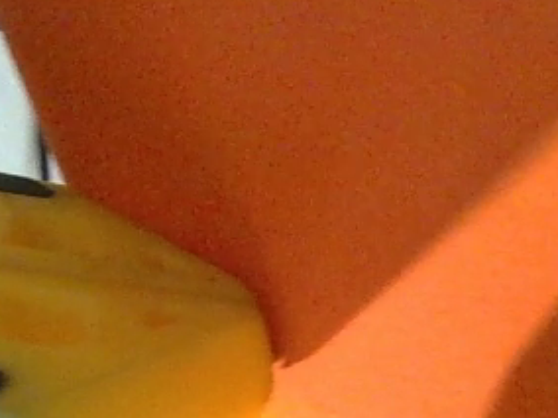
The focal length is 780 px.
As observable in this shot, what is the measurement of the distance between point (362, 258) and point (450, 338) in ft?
0.048

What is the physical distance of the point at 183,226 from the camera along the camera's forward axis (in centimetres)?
11.2

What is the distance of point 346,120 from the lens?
91 millimetres

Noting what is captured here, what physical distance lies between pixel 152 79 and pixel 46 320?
0.129 feet

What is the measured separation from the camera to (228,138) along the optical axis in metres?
0.104

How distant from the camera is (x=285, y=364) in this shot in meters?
0.104

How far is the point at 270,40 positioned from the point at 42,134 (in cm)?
6.0

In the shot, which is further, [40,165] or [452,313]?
[40,165]

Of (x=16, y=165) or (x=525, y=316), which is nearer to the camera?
(x=525, y=316)

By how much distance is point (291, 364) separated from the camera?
0.102 m

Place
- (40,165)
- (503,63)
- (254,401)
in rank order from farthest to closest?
(40,165) > (254,401) > (503,63)

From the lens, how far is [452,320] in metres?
0.084

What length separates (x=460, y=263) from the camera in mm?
82

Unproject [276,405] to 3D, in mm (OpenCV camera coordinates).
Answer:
(0, 27, 106)

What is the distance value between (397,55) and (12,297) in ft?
0.165

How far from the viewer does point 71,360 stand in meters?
0.080

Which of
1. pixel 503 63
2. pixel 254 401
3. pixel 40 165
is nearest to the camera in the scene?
pixel 503 63

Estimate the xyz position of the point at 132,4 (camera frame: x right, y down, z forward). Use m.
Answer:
(-0.020, -0.028, 0.113)

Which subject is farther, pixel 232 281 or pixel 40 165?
pixel 40 165

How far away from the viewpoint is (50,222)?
106 millimetres

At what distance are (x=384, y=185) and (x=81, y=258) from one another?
0.128 feet

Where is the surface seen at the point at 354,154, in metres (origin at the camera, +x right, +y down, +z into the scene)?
(0.009, -0.006, 0.091)

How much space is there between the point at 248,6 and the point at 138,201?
3.4 cm
